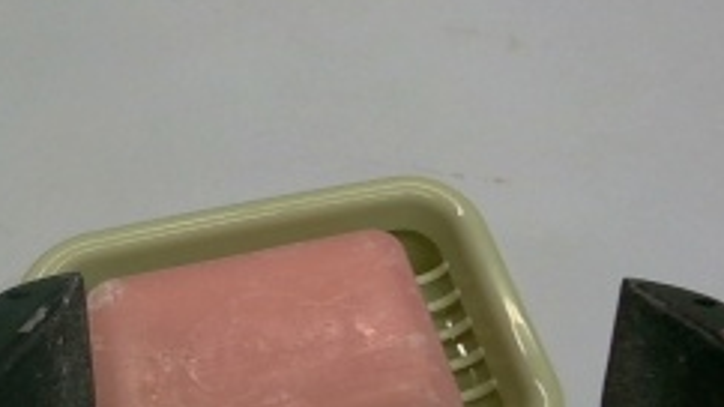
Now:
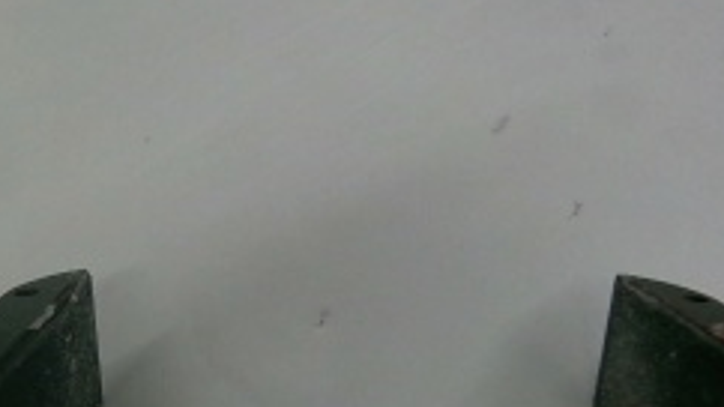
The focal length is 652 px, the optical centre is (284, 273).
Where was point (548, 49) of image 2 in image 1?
out of view
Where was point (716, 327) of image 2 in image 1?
on the gripper
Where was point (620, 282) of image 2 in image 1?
on the gripper
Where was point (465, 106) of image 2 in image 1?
out of view
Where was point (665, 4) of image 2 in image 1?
out of view
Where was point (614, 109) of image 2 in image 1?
out of view
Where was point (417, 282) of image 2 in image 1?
out of view
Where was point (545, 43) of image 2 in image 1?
out of view
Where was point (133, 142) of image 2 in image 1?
out of view
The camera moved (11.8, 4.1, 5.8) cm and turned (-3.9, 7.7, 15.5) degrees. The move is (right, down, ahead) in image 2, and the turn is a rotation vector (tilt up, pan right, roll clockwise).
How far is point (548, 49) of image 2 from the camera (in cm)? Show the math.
Match in image 1: out of view, so can't triangulate
Estimated depth ≈ 13.6 cm
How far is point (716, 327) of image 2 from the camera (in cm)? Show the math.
Match in image 1: it moves with the camera, so can't triangulate
Estimated depth ≈ 7.2 cm
